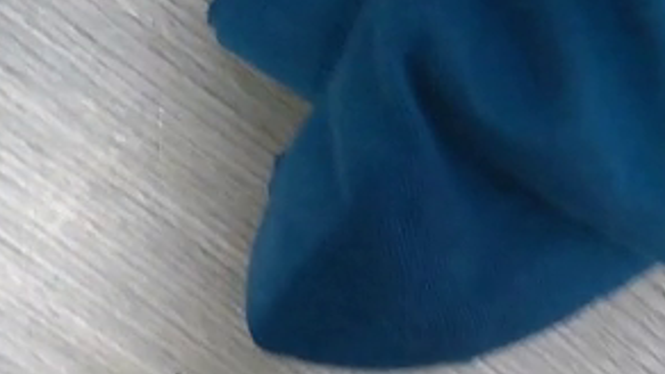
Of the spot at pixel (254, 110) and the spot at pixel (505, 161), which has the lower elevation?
the spot at pixel (254, 110)

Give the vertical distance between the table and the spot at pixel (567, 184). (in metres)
0.048 m

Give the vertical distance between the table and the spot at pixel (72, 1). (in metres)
0.000 m

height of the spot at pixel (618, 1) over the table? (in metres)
0.050 m

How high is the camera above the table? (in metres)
0.155 m

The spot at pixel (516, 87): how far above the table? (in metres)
0.048 m

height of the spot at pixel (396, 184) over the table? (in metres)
0.044 m

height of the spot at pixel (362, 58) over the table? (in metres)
0.039 m

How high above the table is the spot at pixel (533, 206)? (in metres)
0.042 m

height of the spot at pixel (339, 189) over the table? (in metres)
0.041 m

